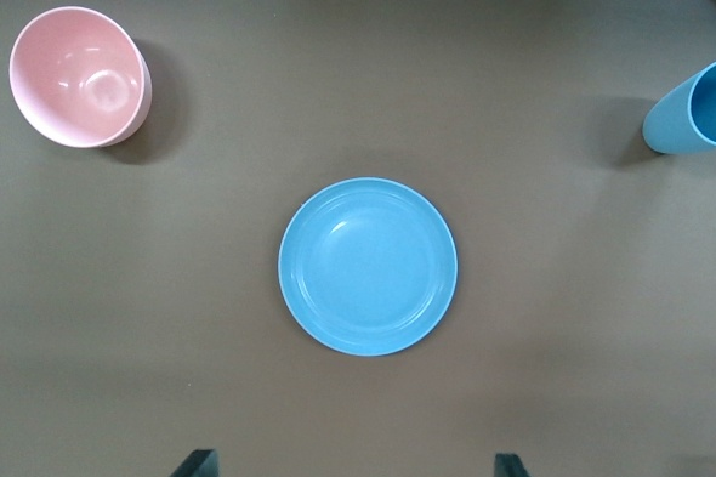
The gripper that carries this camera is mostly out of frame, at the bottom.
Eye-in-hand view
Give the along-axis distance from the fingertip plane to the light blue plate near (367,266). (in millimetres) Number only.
389
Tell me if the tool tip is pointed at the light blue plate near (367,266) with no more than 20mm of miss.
No
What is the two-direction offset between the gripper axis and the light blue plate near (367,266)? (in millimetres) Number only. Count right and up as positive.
[-14, 46]
